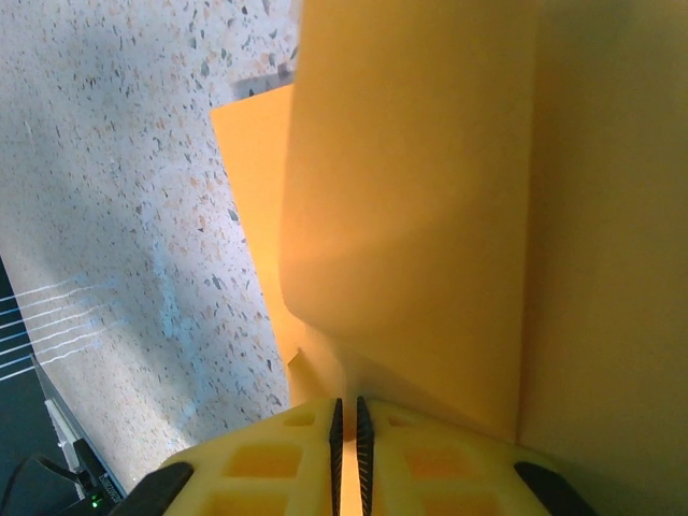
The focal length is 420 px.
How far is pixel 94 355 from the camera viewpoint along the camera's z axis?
0.938 ft

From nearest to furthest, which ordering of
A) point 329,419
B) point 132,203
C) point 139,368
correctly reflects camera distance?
point 329,419, point 132,203, point 139,368

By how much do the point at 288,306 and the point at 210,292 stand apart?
0.136ft

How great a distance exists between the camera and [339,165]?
7.6cm

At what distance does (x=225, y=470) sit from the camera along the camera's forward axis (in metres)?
0.061

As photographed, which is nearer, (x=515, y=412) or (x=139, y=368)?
(x=515, y=412)

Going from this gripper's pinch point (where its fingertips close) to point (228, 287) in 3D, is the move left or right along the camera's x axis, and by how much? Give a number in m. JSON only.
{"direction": "left", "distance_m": 0.035}

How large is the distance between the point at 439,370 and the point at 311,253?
0.035m

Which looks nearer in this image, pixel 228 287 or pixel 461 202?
pixel 461 202

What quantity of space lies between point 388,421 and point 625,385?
38 millimetres

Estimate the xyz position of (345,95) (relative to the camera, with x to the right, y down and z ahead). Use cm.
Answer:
(0.0, -2.8, 7.1)

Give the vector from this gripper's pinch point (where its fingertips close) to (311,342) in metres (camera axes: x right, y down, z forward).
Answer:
(-0.009, -0.016, 0.005)

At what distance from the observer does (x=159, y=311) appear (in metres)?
0.168

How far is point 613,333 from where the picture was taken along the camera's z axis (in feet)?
0.172

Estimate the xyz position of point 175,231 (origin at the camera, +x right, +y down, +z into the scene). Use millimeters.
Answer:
(-55, -10, 136)

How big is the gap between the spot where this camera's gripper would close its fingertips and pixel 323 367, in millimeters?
13

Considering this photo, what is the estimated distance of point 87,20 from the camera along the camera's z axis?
0.451 ft

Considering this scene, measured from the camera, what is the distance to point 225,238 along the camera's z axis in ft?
0.376

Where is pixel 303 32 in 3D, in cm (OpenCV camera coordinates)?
(-0.7, -4.1, 7.4)

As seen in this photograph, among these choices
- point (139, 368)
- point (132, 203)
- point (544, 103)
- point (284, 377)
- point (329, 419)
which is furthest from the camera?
point (139, 368)

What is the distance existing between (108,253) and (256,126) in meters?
0.141

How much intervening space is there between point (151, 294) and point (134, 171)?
0.166ft

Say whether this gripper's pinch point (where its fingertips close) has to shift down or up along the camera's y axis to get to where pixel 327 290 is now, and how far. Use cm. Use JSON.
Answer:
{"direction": "up", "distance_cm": 2.9}

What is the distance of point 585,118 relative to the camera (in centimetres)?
4.8

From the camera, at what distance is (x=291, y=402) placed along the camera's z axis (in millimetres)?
112

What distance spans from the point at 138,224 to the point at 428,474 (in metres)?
0.138

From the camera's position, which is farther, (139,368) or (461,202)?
(139,368)
